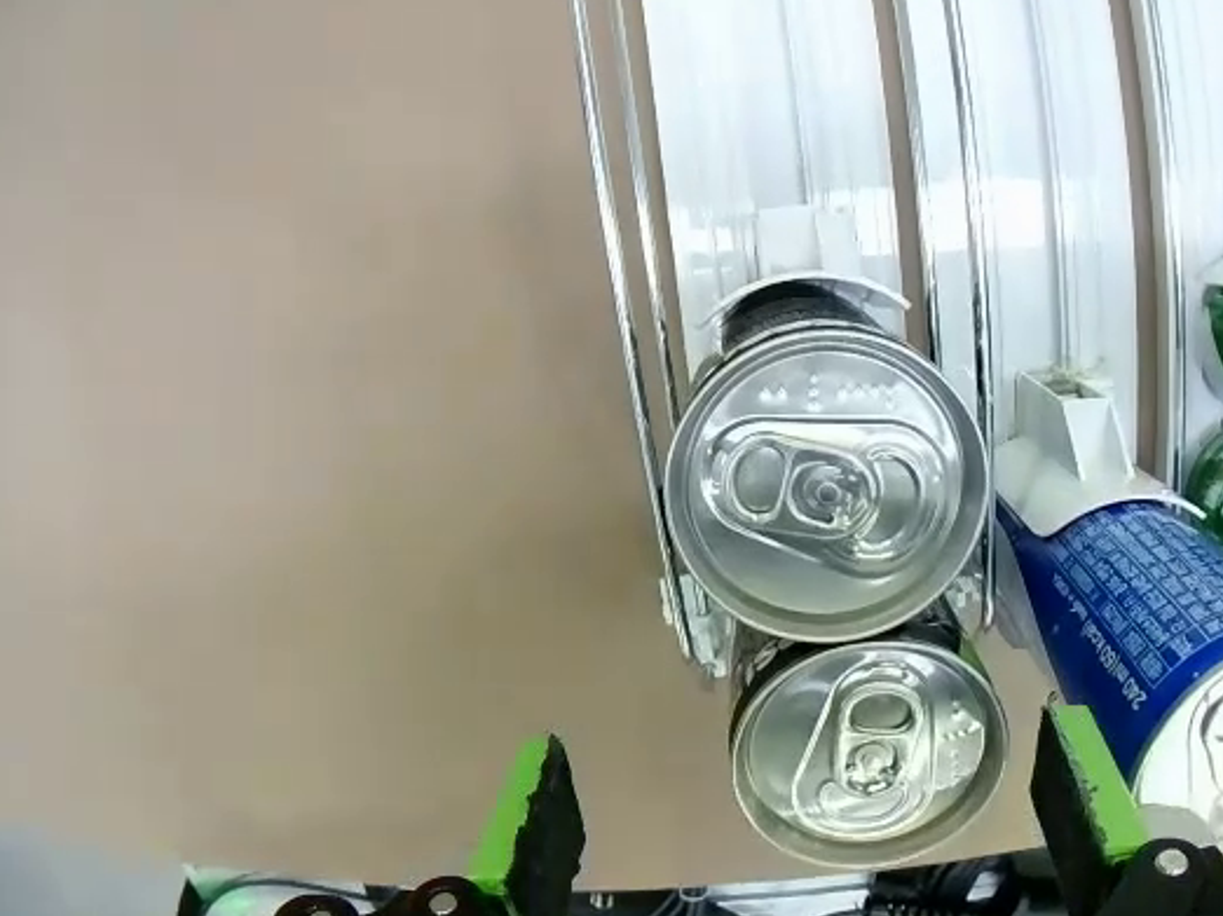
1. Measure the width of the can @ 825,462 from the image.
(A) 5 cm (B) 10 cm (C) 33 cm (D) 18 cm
A
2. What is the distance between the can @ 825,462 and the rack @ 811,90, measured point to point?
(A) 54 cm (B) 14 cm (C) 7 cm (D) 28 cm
B
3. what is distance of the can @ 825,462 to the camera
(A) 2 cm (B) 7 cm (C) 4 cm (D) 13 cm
D
